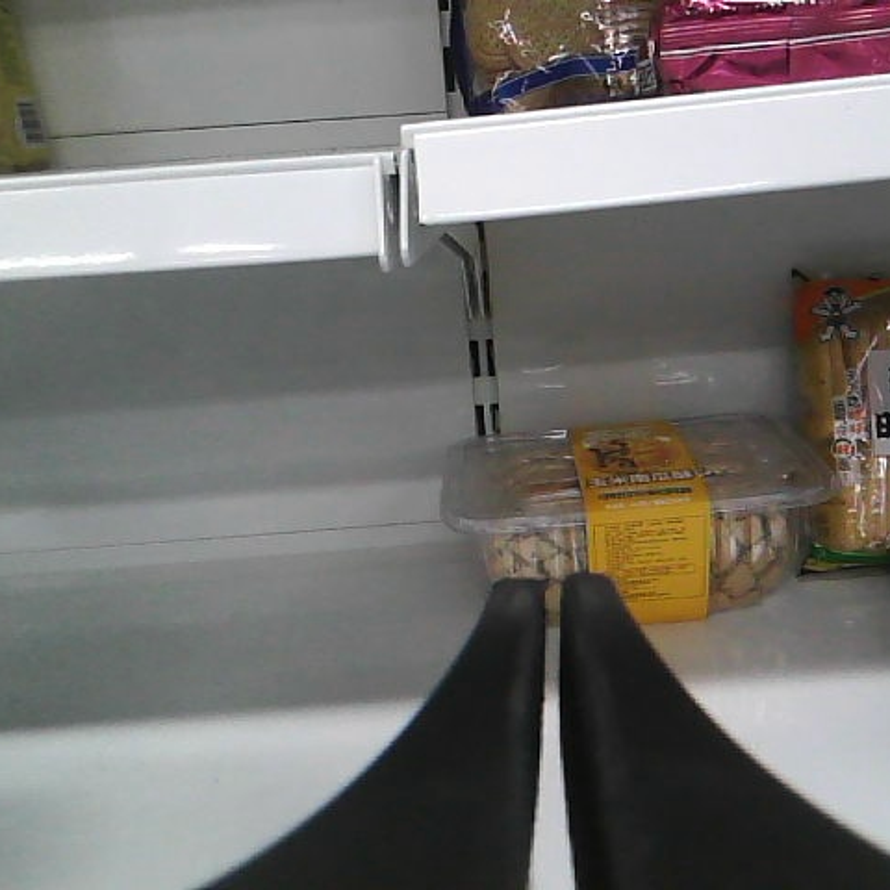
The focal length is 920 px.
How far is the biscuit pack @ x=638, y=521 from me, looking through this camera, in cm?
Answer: It's roughly 53.8 cm from the lens.
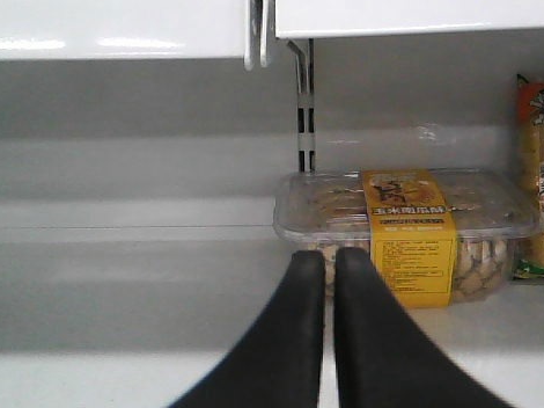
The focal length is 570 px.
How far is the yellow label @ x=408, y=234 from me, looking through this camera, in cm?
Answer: It's roughly 49.5 cm from the lens.
